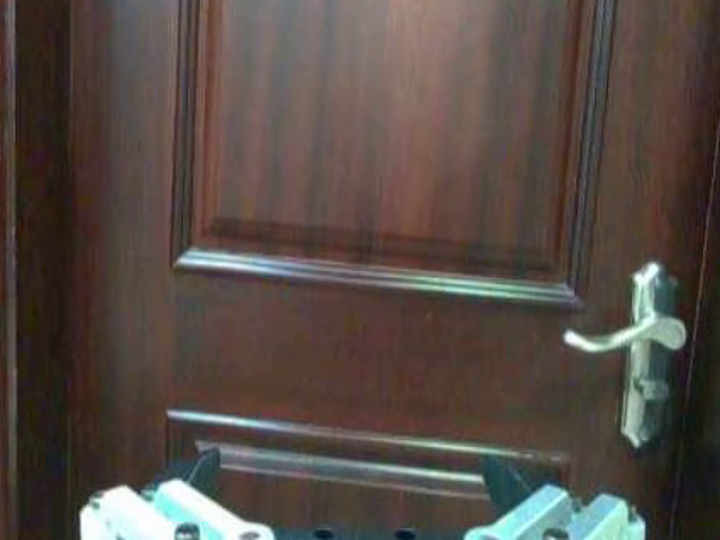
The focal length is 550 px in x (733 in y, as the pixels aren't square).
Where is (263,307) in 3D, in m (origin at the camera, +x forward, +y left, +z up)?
(0.564, 0.101, -0.029)

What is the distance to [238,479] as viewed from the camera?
0.572 meters

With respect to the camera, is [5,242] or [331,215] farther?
[331,215]

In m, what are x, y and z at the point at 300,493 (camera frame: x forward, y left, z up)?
(0.574, 0.064, -0.176)

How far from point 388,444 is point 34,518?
13.78 inches

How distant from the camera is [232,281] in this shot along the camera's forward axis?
56.2cm

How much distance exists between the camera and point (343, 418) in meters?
0.571

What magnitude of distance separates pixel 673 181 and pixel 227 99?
445 millimetres

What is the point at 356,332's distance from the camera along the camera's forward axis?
0.567 metres

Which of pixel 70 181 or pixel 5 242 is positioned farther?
pixel 70 181

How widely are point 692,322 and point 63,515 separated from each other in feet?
2.138

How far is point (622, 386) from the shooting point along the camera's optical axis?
0.573 meters

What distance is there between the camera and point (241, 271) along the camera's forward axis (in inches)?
22.13

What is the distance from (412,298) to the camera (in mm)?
567

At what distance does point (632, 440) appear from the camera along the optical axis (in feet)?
1.867

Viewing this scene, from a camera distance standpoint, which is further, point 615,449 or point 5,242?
point 615,449

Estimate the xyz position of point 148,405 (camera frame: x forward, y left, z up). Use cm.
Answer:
(56.6, 22.4, -10.7)

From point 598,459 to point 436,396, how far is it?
0.172 meters

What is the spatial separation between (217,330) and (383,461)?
200 millimetres

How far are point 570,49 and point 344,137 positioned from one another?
0.752 feet

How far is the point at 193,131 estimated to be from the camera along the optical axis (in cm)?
55.5
